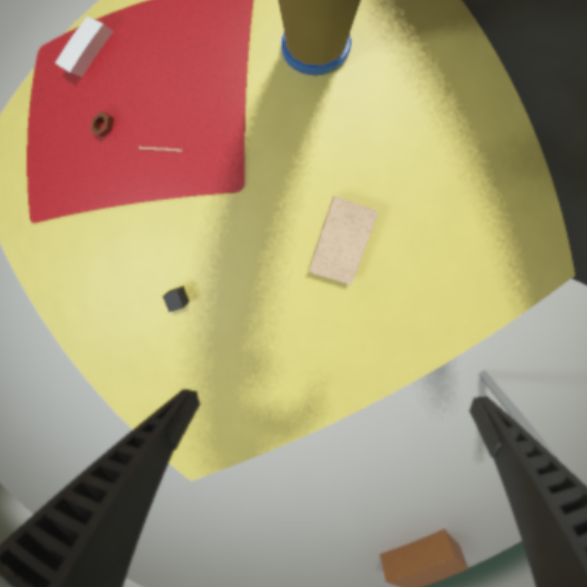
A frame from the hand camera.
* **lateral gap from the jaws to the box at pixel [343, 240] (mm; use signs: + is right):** +6
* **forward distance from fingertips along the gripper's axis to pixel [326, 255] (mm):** 294
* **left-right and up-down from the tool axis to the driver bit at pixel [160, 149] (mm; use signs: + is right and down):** [-238, -142]
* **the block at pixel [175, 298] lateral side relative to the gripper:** left
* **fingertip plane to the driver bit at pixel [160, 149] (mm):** 295
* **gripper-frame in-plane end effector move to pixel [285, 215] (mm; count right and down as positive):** [-70, -36]
